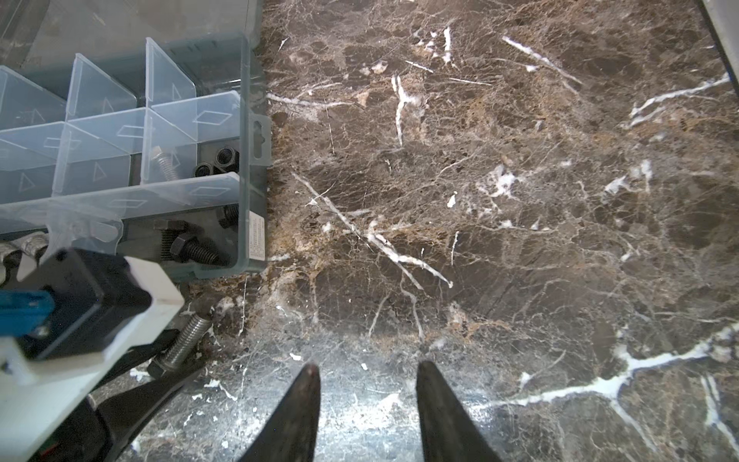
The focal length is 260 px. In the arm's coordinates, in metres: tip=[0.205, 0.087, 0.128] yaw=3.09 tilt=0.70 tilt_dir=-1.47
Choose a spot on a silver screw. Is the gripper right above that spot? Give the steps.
Silver screw: at (166, 162)
Going straight down, the gripper lands at: (385, 329)
Gap right in the image ≈ -0.178 m
Gap up in the image ≈ 0.128 m
Image right, in the arm's axes = (cos(yaw), sin(yaw)) = (cos(3.09), sin(3.09)) = (-0.999, 0.052)
Image up, in the arm's axes = (-sin(yaw), cos(yaw)) = (-0.052, -0.999)
Move = gap right × image right + gap up × image up = -0.178 × (-0.999, 0.052) + 0.128 × (-0.052, -0.999) = (0.171, -0.137) m
Goal = tip + move = (0.205, 0.087) + (0.171, -0.137) = (0.376, -0.050) m
Distance to move = √(0.171² + (-0.137)²) = 0.219 m
Lined up (within 0.02 m)? 0.219 ≥ 0.02, so no
